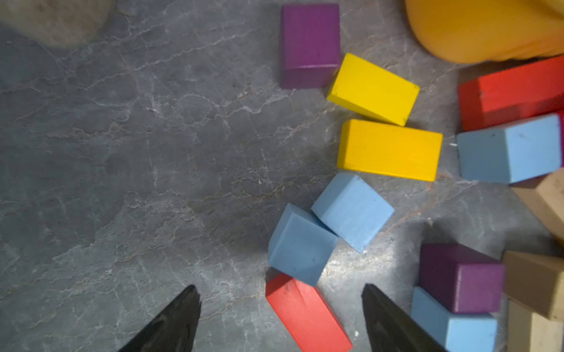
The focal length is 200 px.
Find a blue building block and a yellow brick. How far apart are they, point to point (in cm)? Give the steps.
Blue building block: pixel (349, 207), depth ≈ 10.5 cm
Yellow brick: pixel (369, 91), depth ≈ 11.8 cm
Offset in the image plane ≈ 6.5 cm
Depth offset = 11.8 - 10.5 = 1.3 cm
Distance = √(offset in the image plane² + depth offset²) = √(6.5² + 1.3²) = 6.6 cm
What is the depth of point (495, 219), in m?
0.142
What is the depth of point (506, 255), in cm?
14.1
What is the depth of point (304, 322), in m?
0.124
